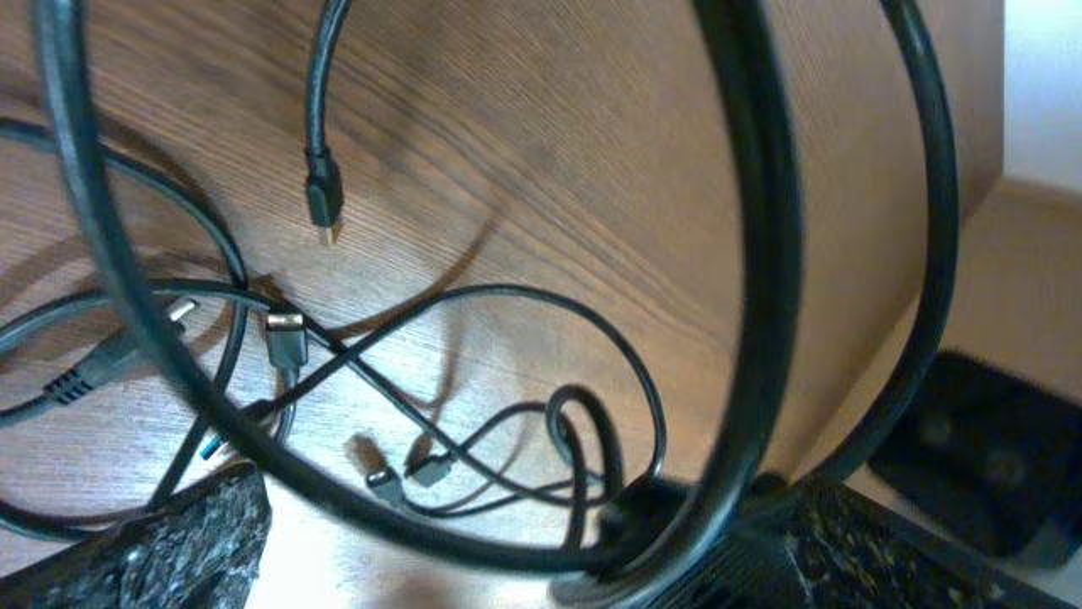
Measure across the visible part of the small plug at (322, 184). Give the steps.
Actual size ≈ 3.8 cm
Edges: (317, 151), (333, 243)
Size in the image = √((333 - 317)² + (243 - 151)²) = 93 px
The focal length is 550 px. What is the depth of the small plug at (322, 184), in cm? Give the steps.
Distance from the camera = focal length × actual size / size in the image = 550 × 3.8 / 93 = 22.5 cm
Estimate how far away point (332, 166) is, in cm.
21.5
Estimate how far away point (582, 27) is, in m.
0.25
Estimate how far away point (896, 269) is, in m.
0.69
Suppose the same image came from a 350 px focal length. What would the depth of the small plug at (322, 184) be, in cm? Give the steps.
Distance from the camera = focal length × actual size / size in the image = 350 × 3.8 / 93 = 14.3 cm
